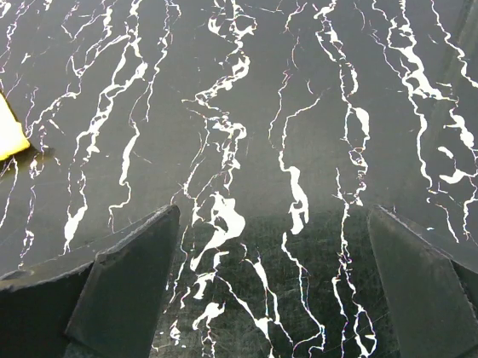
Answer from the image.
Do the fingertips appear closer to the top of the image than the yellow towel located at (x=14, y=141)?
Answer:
No.
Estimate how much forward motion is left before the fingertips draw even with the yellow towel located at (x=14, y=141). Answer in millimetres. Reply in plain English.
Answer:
The approach depth from the fingertips to the yellow towel located at (x=14, y=141) is about 138 mm.
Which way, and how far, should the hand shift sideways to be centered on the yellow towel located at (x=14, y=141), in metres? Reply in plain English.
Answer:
The lateral shift required before the jaws line up with the yellow towel located at (x=14, y=141) is 0.241 m left.
